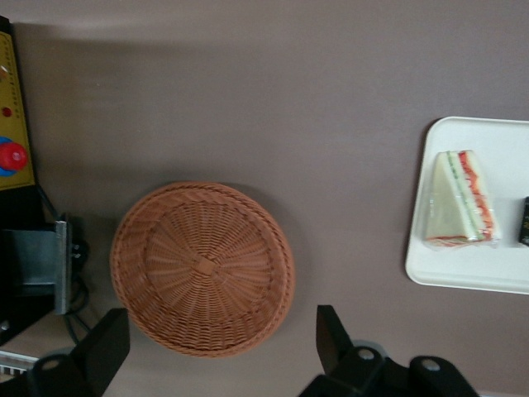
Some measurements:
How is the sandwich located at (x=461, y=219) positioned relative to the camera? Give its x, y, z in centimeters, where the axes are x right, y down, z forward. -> (26.1, 2.2, 42.6)
